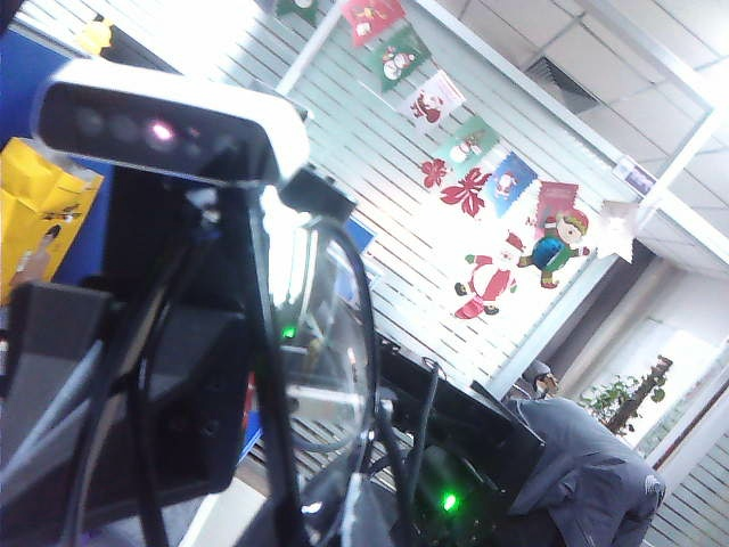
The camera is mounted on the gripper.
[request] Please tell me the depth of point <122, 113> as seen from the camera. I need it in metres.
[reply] 0.15 metres
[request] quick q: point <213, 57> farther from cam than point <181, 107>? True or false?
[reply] true
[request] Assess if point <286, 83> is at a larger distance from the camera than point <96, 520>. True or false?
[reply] true
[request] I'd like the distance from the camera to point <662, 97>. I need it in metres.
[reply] 2.89 metres
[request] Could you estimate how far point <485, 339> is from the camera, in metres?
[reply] 2.12 metres
